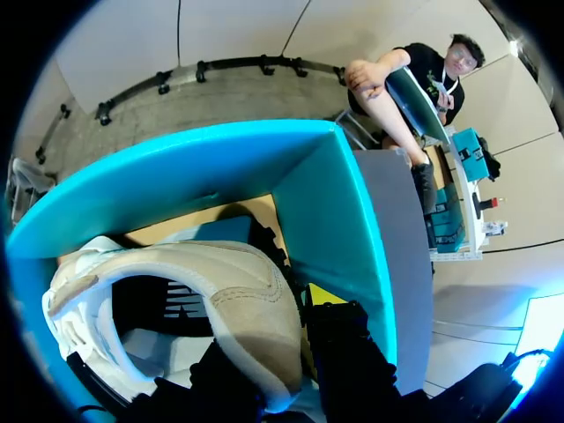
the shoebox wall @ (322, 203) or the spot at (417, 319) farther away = spot at (417, 319)
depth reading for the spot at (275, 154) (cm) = 10.7
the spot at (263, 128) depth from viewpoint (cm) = 7.8
